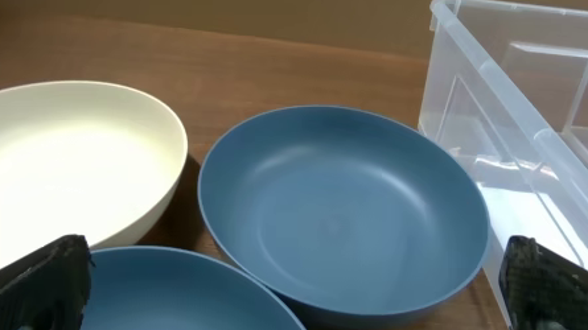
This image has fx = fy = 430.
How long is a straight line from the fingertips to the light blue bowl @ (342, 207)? 25 cm
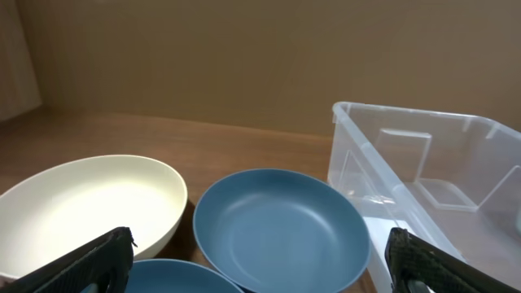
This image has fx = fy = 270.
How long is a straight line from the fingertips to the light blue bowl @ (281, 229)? 27 cm
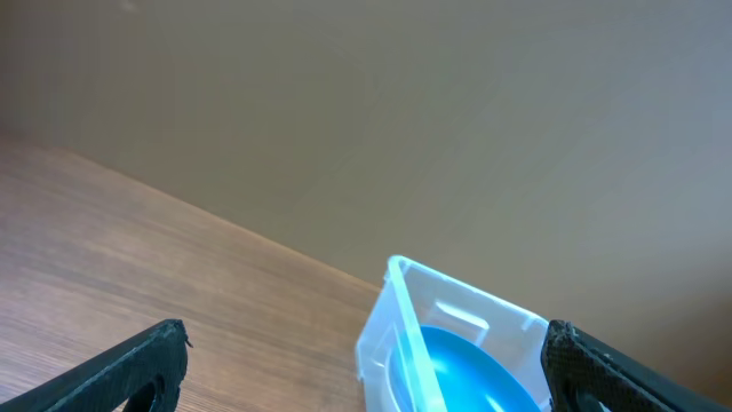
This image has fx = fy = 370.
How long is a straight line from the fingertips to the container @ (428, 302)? 42 cm
